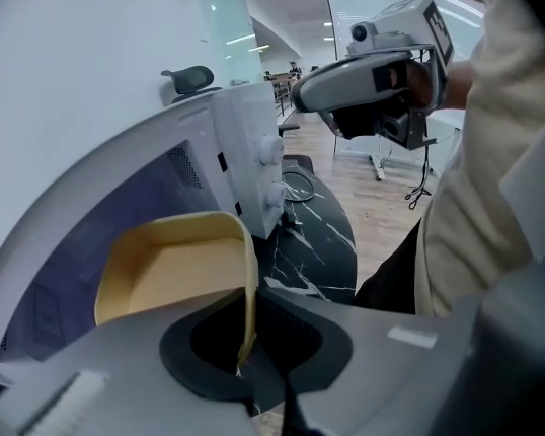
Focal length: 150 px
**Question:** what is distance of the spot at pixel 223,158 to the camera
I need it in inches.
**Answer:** 6.5 in

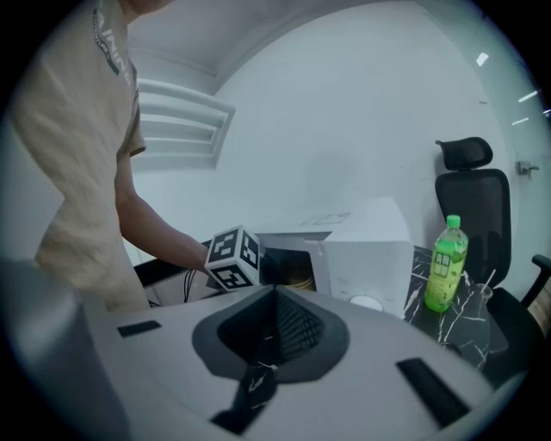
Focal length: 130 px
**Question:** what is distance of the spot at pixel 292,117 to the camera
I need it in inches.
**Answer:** 29.3 in

